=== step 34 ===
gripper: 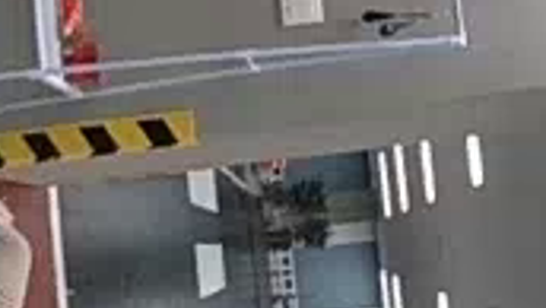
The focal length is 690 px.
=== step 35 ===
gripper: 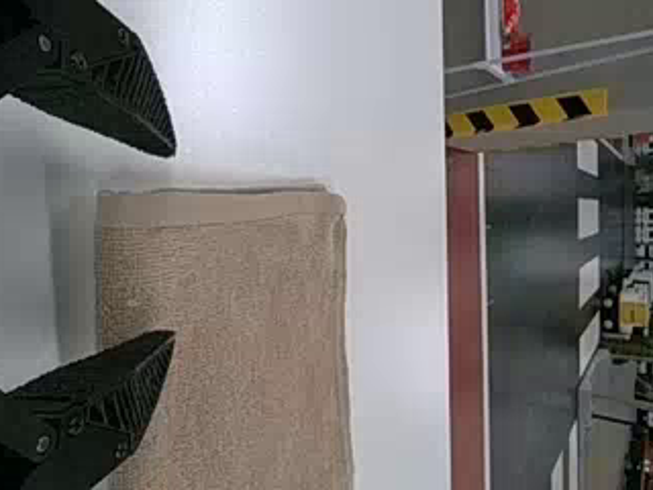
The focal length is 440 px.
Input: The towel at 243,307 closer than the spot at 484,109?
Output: Yep
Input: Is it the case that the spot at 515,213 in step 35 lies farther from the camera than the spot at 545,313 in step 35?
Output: Nope
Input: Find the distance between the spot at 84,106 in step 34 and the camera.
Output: 2.1 m
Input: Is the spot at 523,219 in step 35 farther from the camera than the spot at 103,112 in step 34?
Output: Yep
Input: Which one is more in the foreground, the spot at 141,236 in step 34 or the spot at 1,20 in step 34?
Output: The spot at 1,20 in step 34
